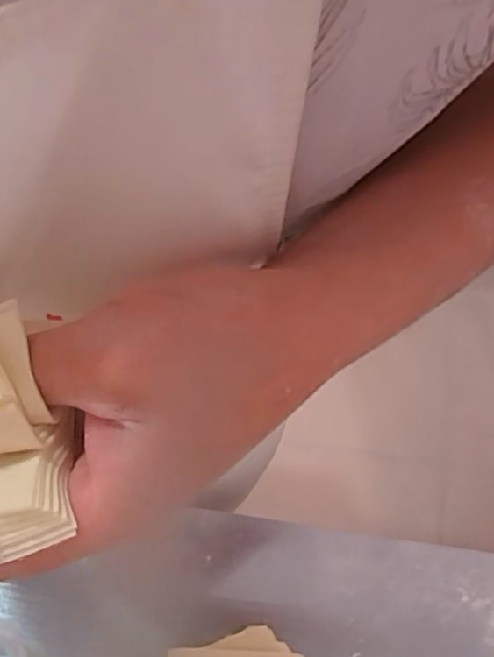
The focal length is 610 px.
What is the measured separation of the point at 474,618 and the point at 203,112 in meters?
0.54

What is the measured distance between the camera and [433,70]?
0.25 m

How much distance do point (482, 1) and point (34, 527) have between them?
0.21m

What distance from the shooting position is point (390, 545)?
1.879 ft

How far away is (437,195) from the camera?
0.26 m

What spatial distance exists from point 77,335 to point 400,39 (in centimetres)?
14.1

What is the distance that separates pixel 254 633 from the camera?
490 millimetres

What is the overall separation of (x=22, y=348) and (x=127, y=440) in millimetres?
41

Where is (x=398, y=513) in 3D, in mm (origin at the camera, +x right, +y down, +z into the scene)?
(350, 447, 1468)

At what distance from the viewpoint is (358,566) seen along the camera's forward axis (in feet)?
1.82

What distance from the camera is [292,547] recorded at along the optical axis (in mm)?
563

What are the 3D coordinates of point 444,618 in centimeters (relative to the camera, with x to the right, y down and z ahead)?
(17.6, 26.4, 55.1)

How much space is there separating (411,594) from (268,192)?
0.46m

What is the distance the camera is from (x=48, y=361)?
0.17m

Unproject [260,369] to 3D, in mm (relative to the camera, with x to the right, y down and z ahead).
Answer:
(3, 13, 180)

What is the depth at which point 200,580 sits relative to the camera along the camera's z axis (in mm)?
531

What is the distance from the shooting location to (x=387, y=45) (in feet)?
0.73
